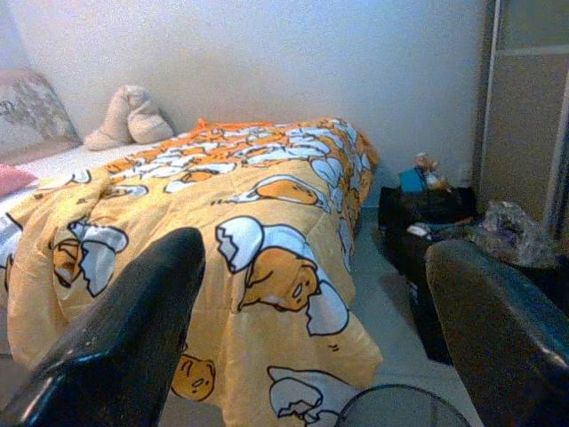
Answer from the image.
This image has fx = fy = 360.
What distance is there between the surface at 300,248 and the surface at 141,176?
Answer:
60.3 centimeters.
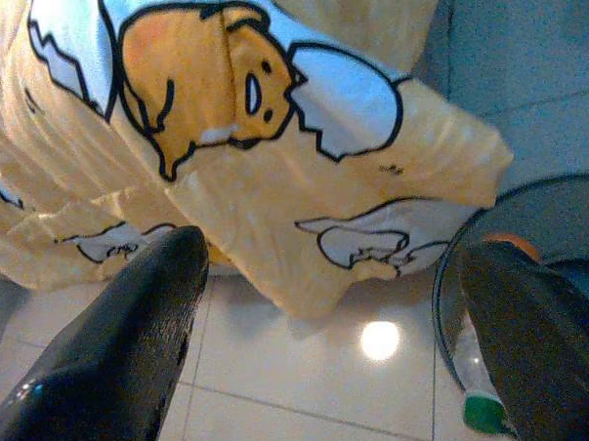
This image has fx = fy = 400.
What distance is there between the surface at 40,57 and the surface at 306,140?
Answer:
22.7 centimeters.
